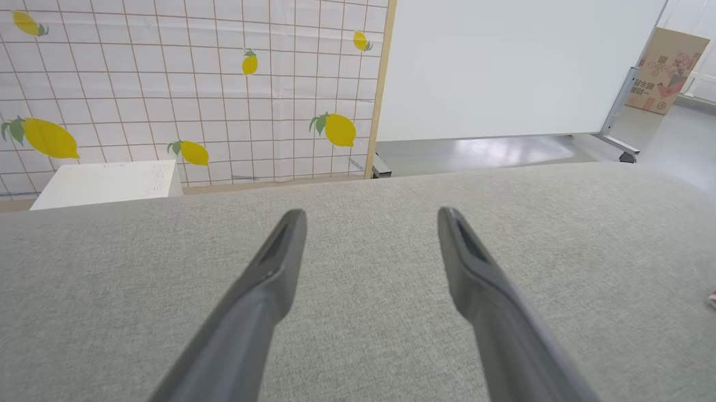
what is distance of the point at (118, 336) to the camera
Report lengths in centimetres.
16.7 centimetres
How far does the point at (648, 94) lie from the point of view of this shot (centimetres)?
201.4 centimetres
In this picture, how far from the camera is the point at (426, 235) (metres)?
0.267 metres
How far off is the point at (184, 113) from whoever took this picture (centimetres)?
68.6 centimetres
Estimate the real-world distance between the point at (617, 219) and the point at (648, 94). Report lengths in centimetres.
241.3 centimetres
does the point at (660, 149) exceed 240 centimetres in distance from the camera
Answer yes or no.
no
